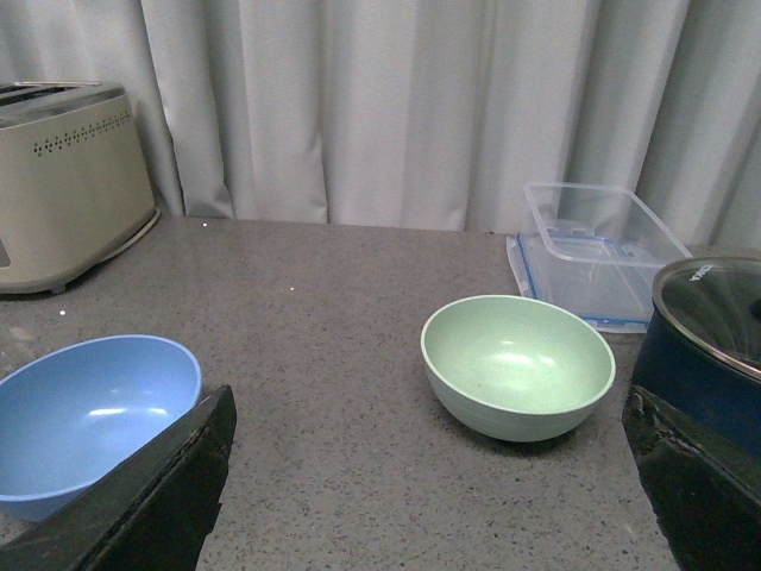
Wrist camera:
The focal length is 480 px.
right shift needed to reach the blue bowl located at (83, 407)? No.
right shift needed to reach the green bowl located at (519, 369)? Yes.
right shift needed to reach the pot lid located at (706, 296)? Yes.
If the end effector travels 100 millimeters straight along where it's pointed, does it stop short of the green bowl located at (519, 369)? Yes.
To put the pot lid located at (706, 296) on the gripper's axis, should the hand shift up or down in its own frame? Down.
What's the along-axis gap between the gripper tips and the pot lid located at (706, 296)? About 235 millimeters.
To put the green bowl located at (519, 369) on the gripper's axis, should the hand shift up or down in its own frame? Down.
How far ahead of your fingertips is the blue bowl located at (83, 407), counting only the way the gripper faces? About 182 millimeters.
